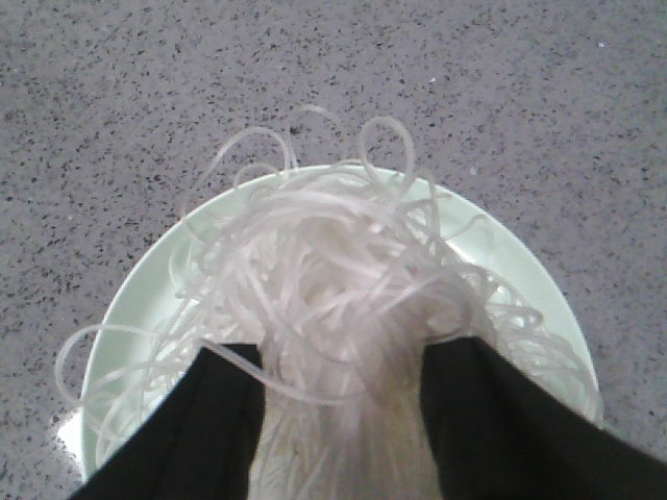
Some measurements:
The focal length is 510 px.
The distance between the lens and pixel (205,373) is 0.097 meters.
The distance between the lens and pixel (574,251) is 0.232 meters.
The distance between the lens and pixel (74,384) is 0.200 meters.
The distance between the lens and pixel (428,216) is 0.221 meters.
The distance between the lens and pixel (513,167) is 0.251 meters.
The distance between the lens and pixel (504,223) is 0.237 meters.
